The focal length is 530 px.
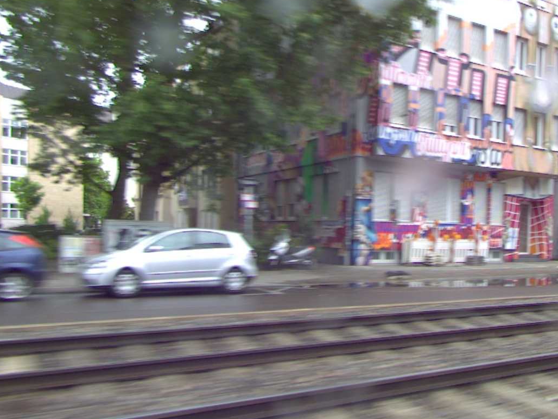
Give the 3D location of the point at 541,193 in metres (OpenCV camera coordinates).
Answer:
(13.84, -0.85, 27.23)

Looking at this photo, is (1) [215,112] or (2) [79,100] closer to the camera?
(1) [215,112]

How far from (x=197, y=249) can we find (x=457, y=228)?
15438mm

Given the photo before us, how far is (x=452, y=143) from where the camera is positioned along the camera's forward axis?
2291 cm

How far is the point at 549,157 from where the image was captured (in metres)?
25.9

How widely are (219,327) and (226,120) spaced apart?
11810mm

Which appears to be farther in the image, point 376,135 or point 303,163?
point 303,163

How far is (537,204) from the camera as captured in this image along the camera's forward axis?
27.3 m

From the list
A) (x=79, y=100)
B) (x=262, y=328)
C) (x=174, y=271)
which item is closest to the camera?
(x=262, y=328)

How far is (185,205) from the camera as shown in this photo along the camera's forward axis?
42.7m

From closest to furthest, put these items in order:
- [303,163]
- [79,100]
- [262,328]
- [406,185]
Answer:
[262,328], [79,100], [406,185], [303,163]

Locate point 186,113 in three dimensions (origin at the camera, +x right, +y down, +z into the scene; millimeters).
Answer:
(-2696, -2712, 16198)

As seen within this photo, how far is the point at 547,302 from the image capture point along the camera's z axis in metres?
10.3

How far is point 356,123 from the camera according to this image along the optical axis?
21.9 metres

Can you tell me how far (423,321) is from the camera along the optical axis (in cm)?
846

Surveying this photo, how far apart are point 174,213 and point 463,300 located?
1460 inches

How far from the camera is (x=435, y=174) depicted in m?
24.1

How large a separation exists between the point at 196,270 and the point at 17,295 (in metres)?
3.74

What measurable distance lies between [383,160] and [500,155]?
20.3 feet

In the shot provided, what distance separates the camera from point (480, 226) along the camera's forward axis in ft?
82.5

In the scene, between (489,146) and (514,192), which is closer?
(489,146)

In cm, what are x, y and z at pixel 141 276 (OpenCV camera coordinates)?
(-309, 146, 1231)

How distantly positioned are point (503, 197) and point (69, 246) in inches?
780
